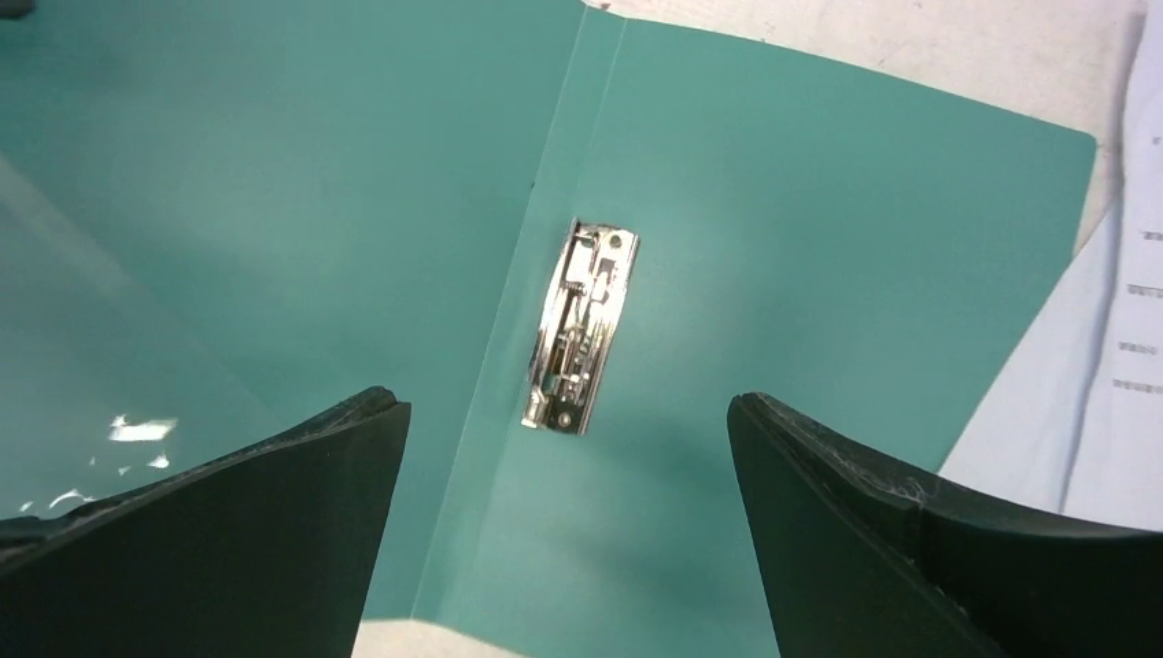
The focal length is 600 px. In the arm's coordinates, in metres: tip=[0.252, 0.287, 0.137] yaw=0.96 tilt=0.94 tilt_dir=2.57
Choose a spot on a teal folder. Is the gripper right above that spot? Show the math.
Teal folder: at (305, 172)
Where the gripper would land: (585, 386)
Offset right in the picture ≈ -0.140 m
Offset up in the picture ≈ 0.106 m
Picture right, in the arm's axes = (cos(yaw), sin(yaw)) = (cos(0.96), sin(0.96)) = (0.574, 0.819)
Picture up, in the arm's axes = (-sin(yaw), cos(yaw)) = (-0.819, 0.574)
Move = offset right × picture right + offset up × picture up = -0.140 × (0.574, 0.819) + 0.106 × (-0.819, 0.574) = (-0.167, -0.054) m
Target = tip + move = (0.252, 0.287) + (-0.167, -0.054) = (0.085, 0.233) m
Length of the move = √((-0.167)² + (-0.054)²) = 0.176 m
Lined up (within 0.02 m)? 0.176 ≥ 0.02, so no
